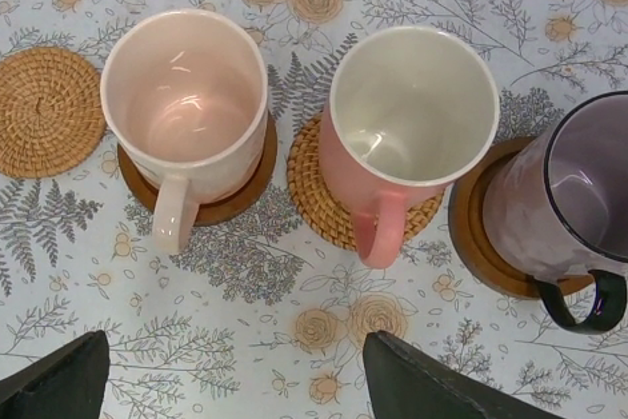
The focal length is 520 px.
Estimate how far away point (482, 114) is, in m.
0.257
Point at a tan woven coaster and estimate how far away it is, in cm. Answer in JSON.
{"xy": [39, 123], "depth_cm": 36.4}
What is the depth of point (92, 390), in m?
0.135
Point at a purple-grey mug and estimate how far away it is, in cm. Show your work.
Location: (540, 196)
Opposite edges: (571, 111), (571, 330)
Size in the image = 330 - 111 = 219 px
Real size ~ 11.5 cm
Depth = focal length * real size / size in the image = 520 * 11.5 / 219 = 27.3 cm
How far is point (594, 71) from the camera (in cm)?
36.2
